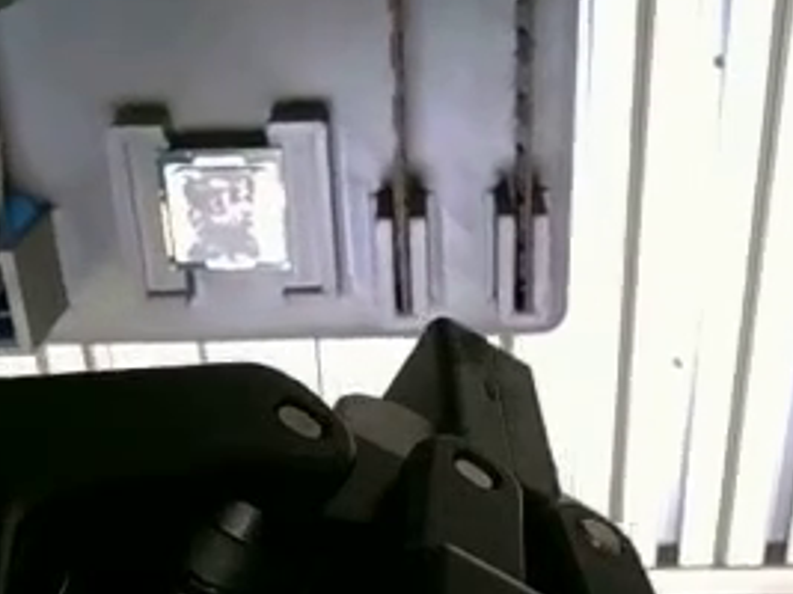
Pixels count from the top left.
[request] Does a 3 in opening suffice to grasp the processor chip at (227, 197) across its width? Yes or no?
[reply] Yes
